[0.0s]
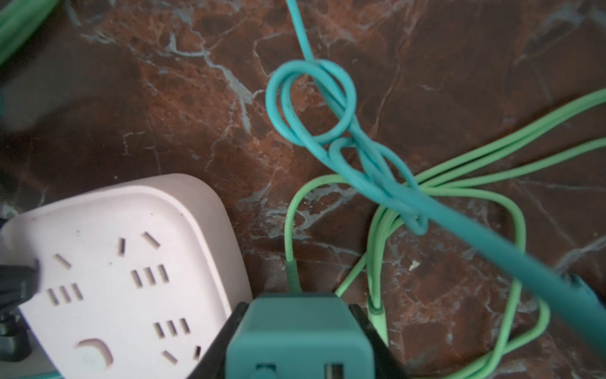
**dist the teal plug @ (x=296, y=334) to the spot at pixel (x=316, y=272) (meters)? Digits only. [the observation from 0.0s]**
0.062

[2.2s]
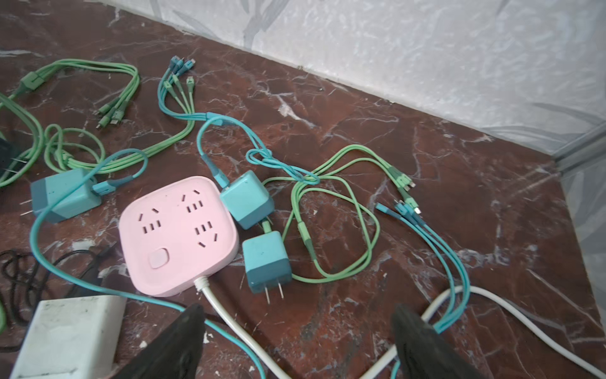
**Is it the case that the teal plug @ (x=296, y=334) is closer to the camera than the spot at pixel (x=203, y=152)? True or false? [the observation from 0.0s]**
True

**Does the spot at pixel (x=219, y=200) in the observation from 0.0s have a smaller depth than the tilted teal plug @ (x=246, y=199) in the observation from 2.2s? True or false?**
True

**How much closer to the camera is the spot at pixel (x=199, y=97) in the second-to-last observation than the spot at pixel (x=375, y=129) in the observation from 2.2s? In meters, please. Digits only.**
0.237

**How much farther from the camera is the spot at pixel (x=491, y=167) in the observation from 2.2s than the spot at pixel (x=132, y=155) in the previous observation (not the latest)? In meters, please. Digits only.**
0.218

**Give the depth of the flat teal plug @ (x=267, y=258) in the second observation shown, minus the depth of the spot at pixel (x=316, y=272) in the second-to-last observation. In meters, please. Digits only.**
0.083

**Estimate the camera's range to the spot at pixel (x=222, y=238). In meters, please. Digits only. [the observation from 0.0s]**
0.099

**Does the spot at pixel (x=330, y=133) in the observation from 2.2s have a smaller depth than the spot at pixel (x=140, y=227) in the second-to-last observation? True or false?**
False

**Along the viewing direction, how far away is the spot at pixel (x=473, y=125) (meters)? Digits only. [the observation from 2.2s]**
0.395

